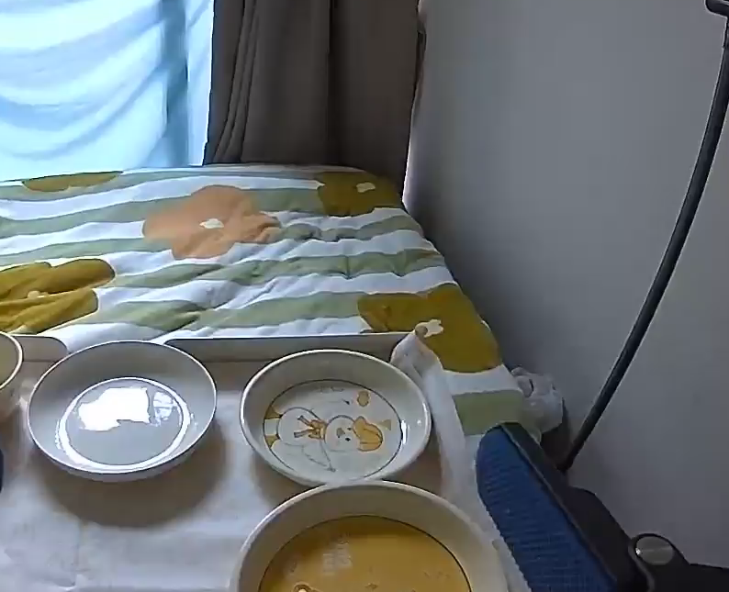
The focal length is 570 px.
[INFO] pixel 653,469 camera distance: 0.721 meters.
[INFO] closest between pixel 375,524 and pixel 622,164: Pixel 375,524.
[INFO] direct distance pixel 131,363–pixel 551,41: 0.832 meters.
